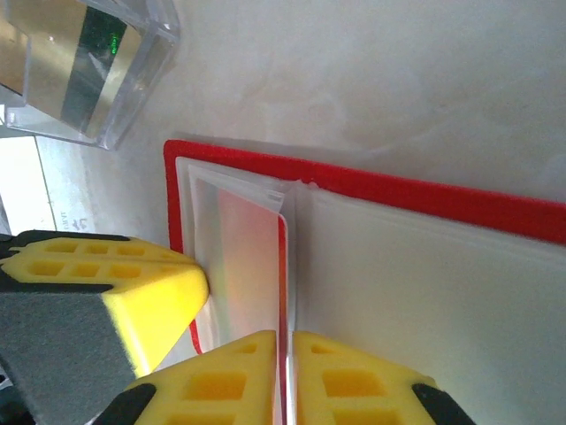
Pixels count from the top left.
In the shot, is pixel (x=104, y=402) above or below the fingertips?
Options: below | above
below
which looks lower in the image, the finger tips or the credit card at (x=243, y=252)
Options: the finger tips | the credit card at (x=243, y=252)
the finger tips
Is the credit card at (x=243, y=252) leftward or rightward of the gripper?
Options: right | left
left
